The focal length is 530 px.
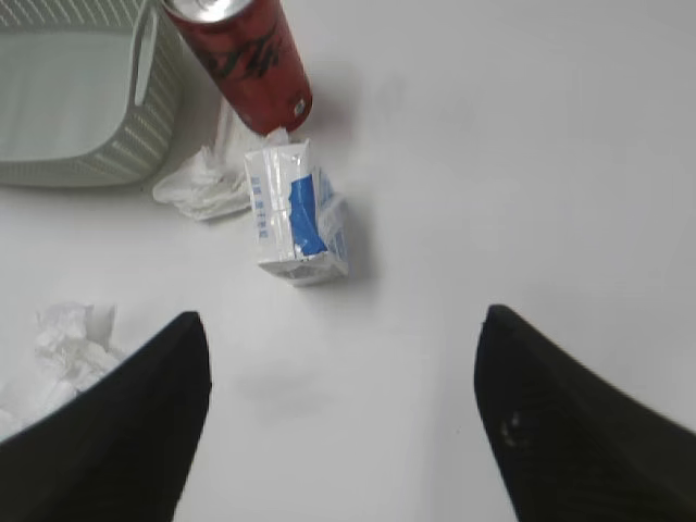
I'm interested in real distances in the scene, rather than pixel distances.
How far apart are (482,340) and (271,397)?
0.854ft

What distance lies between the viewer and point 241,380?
1.164ft

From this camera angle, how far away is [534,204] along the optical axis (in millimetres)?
358

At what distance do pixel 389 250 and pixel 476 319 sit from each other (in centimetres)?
7.2

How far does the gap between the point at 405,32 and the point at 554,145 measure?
13.5cm

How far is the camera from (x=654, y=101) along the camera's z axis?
0.364m

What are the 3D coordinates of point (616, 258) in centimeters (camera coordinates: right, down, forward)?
(17.1, 1.1, 34.6)

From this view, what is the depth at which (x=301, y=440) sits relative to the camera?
0.344 m

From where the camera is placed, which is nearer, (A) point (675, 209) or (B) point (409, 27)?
(A) point (675, 209)

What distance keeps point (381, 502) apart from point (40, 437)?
0.300m

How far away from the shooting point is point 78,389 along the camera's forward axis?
34.6 cm

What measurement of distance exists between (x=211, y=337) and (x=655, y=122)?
332 millimetres

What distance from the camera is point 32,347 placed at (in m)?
0.373

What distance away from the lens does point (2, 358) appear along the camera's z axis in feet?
1.228

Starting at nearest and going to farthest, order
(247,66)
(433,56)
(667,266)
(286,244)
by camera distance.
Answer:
(286,244) → (247,66) → (667,266) → (433,56)

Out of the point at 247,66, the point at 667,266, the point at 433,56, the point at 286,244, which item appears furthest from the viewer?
the point at 433,56

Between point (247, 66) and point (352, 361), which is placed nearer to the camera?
point (247, 66)

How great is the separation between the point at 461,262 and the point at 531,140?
0.097 metres

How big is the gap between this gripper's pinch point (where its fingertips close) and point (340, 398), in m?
0.238

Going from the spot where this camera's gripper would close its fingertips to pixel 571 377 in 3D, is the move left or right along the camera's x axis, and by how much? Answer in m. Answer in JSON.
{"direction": "right", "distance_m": 0.038}

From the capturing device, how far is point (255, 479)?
0.343 meters

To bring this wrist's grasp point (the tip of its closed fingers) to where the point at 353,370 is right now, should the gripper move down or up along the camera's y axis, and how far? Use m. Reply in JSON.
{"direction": "down", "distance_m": 0.059}

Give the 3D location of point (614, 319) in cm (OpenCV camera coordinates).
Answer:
(16.7, 4.9, 33.9)

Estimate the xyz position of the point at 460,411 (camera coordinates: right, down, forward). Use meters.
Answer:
(0.069, 0.107, 0.338)

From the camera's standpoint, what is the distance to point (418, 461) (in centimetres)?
33.5

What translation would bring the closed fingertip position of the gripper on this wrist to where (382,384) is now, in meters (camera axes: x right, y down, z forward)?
(0.022, 0.067, 0.224)

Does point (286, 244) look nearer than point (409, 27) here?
Yes
